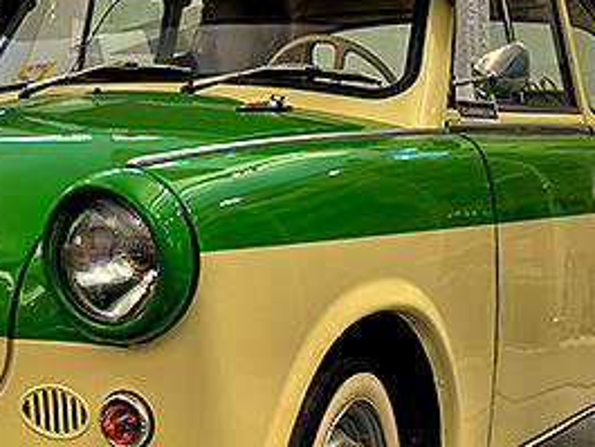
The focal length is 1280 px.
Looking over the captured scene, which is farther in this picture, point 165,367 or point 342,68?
point 342,68

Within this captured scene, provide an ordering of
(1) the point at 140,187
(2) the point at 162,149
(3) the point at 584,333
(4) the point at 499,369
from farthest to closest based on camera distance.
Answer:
1. (3) the point at 584,333
2. (4) the point at 499,369
3. (2) the point at 162,149
4. (1) the point at 140,187

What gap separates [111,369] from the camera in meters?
2.12

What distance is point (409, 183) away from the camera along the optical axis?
8.95 ft

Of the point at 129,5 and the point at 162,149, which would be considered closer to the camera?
the point at 162,149

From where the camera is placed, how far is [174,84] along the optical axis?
10.4ft

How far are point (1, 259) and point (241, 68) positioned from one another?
1.15m

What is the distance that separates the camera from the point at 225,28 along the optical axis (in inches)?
130

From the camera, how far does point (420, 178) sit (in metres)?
2.78

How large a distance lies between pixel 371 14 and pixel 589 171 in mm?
863

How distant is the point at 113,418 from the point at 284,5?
150 cm

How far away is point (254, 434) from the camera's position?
220cm

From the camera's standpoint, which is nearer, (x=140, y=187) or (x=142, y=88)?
(x=140, y=187)

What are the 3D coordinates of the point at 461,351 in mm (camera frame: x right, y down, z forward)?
(359, 283, 2888)

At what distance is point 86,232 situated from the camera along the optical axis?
6.94 ft

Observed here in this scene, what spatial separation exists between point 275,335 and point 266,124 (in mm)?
700

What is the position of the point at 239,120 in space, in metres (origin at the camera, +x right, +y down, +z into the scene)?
(-0.13, -0.23, 2.80)

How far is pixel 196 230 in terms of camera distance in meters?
2.07

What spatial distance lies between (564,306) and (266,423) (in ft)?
4.82

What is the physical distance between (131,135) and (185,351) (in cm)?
64

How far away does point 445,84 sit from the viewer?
3159 mm

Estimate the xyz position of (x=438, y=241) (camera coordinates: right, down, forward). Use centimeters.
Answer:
(30, 4, 280)

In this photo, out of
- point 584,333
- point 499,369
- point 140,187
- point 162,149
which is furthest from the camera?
point 584,333
